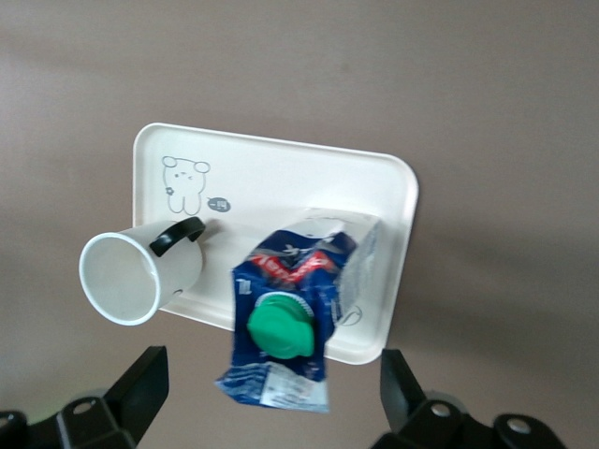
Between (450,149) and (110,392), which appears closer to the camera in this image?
(110,392)

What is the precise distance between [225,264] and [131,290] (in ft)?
0.340

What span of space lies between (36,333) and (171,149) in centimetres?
37.3

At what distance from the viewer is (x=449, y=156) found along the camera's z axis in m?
0.323

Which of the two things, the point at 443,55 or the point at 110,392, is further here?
the point at 443,55

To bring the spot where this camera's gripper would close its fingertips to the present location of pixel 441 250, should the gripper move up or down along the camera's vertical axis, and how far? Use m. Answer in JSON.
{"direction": "up", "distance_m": 0.037}

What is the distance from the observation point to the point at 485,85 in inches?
11.94

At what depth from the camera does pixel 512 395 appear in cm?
35.1

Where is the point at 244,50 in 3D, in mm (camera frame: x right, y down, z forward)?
(-56, -172, 355)

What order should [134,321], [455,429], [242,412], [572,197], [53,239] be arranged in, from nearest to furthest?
1. [455,429]
2. [572,197]
3. [134,321]
4. [242,412]
5. [53,239]

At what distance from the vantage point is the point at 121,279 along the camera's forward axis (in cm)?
39.1

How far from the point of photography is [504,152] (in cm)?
31.0

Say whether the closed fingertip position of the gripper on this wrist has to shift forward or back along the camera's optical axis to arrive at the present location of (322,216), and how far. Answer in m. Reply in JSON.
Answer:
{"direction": "forward", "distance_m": 0.191}

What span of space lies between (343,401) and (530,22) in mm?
403

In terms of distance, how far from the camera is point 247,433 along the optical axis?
456 millimetres

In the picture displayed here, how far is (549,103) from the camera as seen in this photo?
0.962ft

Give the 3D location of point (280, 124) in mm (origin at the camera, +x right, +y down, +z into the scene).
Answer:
(-21, -101, 360)

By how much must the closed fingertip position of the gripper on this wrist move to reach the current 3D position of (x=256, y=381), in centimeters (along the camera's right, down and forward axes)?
(-1.3, 2.2, 2.5)

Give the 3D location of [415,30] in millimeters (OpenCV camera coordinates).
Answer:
(98, -169, 310)

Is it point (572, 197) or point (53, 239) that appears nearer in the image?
point (572, 197)

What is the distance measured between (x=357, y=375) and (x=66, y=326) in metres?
0.410

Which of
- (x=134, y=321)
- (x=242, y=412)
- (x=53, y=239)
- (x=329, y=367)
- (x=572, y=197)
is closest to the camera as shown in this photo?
(x=572, y=197)

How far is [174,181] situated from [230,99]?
113 millimetres

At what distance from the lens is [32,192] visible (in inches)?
18.62

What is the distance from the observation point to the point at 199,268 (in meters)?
0.413

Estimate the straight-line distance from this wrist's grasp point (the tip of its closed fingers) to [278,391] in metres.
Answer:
0.036

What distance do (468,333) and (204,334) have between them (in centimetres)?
29.6
